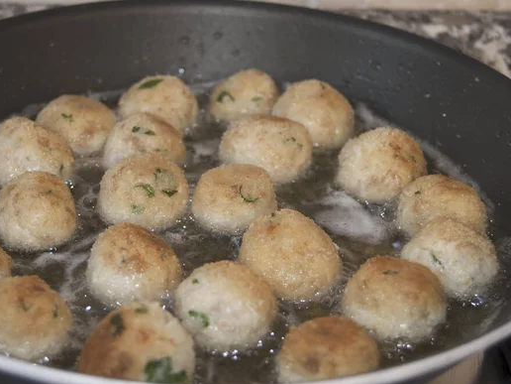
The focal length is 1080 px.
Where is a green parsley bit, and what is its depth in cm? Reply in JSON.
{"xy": [163, 372], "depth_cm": 38.5}
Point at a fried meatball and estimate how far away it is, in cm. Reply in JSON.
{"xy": [140, 346], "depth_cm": 38.6}
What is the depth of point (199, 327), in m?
0.421
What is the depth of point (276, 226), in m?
0.456
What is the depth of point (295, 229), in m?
0.455
